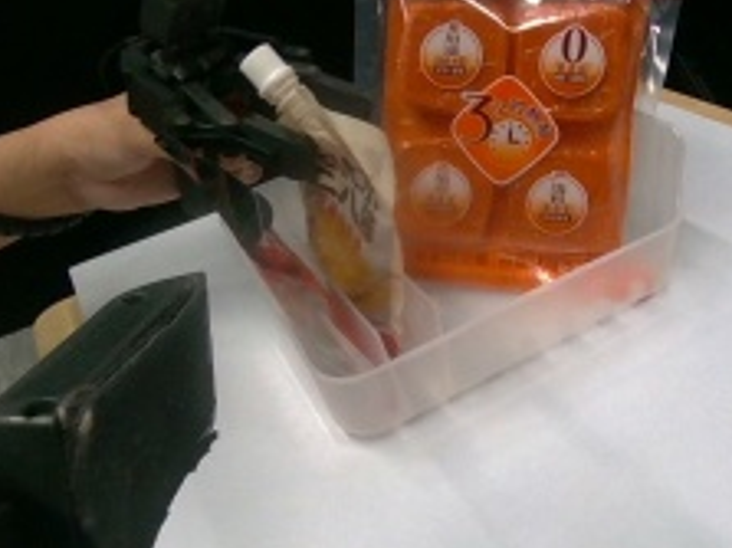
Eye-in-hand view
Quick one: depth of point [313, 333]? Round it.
14 in, roughly.
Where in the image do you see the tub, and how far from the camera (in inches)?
[490, 342], 14 in
